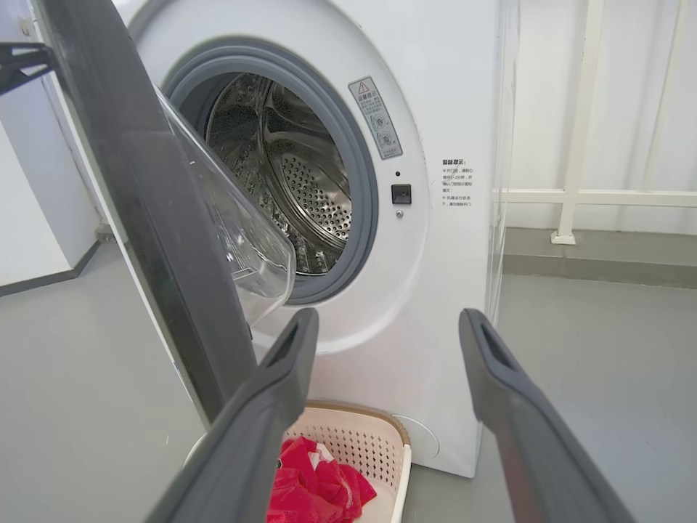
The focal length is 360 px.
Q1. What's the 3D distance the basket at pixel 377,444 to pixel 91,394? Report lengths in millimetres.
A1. Around 735 mm, point to point.

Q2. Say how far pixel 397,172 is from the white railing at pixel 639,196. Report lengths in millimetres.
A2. My estimate is 930 mm.

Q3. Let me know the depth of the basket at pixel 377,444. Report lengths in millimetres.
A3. The camera is 528 mm from the basket at pixel 377,444.

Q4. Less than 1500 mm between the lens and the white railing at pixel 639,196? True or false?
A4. True

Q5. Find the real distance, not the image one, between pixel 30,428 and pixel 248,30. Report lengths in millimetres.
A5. Close to 939 mm.

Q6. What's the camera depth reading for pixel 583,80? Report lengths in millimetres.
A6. Close to 866 mm.

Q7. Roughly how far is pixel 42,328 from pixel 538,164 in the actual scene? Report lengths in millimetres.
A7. About 1633 mm, straight-line.

